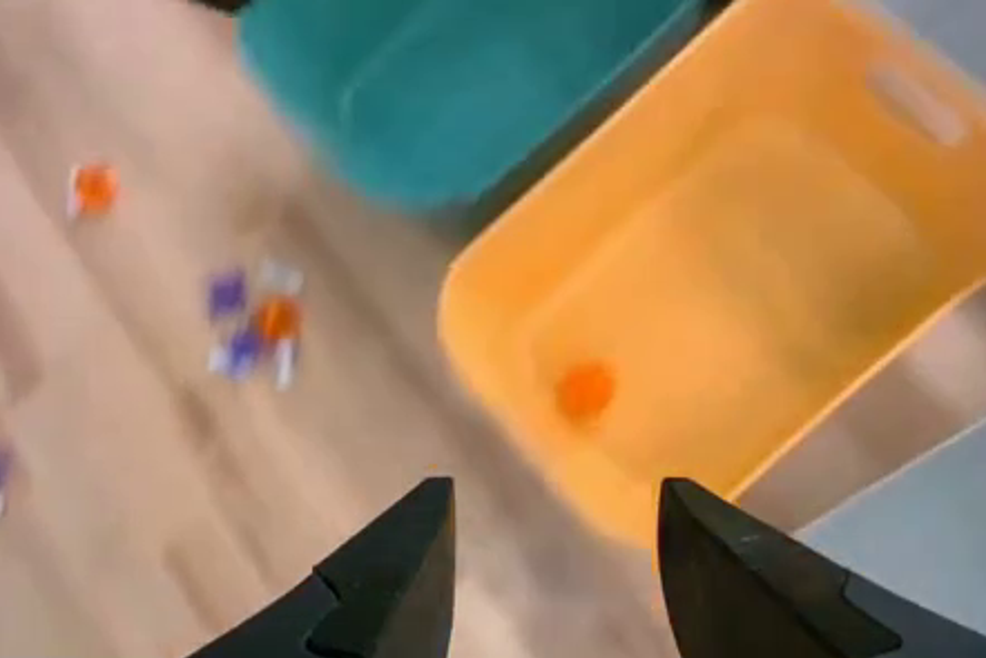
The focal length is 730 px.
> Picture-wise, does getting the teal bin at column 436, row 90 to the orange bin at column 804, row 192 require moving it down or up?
Down.
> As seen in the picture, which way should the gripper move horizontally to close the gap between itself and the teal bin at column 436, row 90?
Left.
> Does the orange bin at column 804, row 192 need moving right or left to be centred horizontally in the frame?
Left.
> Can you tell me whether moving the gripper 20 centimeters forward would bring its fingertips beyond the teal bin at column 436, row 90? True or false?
False.
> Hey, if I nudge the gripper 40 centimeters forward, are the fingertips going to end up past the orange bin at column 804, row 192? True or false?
True.
